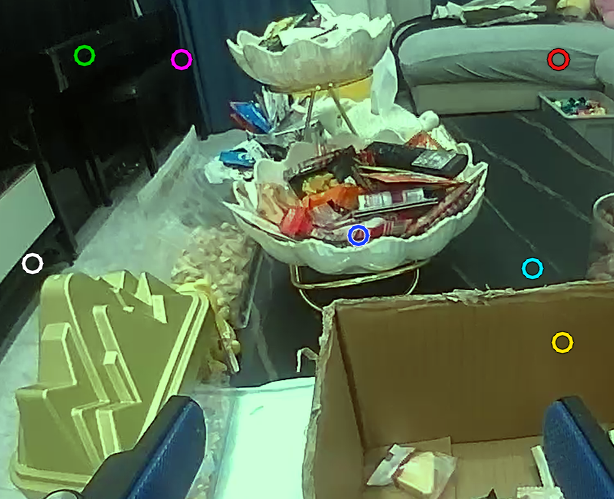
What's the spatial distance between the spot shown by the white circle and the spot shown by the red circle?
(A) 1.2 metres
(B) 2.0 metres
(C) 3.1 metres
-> B
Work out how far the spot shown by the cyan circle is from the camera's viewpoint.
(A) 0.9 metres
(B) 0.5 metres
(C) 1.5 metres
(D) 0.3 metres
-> B
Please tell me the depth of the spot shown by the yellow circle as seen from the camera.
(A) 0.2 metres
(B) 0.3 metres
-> B
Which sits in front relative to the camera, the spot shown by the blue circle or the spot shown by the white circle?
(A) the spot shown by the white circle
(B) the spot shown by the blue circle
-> B
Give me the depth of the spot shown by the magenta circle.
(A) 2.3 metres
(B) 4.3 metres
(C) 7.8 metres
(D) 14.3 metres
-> A
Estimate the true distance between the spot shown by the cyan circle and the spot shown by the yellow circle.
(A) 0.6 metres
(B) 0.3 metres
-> B
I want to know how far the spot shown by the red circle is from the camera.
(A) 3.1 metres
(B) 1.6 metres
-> B
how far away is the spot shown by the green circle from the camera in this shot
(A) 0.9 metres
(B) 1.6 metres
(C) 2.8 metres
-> B
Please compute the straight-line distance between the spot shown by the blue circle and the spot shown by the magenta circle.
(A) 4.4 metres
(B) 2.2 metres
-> B
